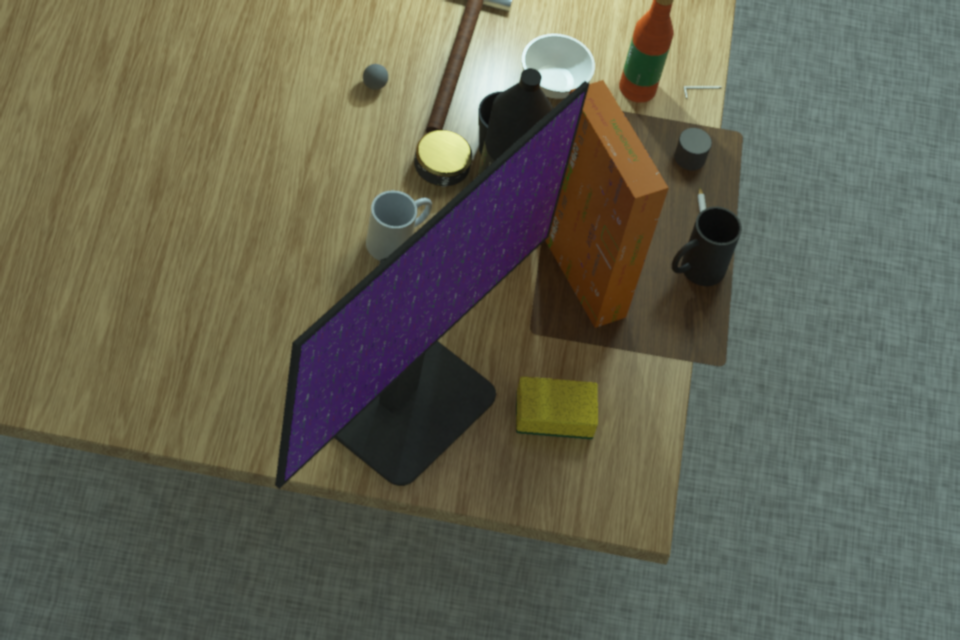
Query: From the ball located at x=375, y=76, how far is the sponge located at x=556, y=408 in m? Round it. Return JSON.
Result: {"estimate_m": 0.6}
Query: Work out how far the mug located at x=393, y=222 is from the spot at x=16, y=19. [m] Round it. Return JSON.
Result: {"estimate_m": 0.7}
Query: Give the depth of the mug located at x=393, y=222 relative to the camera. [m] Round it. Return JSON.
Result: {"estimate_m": 3.6}
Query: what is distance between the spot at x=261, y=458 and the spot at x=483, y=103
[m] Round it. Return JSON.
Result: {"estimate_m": 0.7}
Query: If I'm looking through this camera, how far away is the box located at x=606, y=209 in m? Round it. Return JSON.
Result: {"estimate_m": 3.4}
